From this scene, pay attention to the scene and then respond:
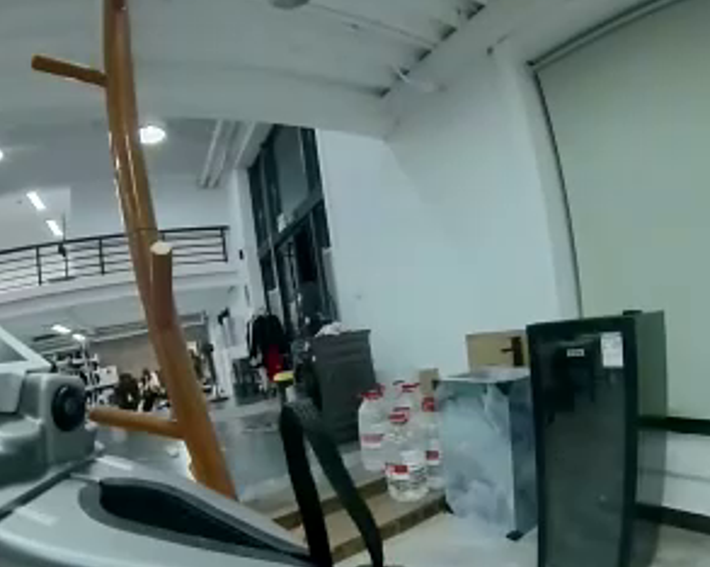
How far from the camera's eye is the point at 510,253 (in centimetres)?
200.1

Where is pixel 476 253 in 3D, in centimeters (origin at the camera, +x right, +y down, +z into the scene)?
(73.0, -20.3, 221.4)

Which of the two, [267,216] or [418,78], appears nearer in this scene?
[418,78]

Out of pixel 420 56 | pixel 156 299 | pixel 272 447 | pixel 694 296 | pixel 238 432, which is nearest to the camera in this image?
pixel 156 299

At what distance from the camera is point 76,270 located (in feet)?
18.454

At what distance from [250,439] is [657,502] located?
3.119 meters

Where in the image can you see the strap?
[321,471]

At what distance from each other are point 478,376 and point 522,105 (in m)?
1.487

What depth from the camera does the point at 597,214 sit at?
1.732 m

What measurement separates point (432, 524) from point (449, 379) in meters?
0.809

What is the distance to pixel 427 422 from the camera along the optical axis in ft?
6.396

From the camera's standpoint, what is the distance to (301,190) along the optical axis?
5072 millimetres

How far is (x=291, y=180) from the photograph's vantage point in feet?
17.592

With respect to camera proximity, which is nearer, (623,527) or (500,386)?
(623,527)

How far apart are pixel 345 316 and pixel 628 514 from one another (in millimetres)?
3032

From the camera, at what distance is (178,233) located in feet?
22.621

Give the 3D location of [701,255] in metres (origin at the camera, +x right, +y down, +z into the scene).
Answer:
(1.502, -0.226, 1.275)

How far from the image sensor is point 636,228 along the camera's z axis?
5.085 ft
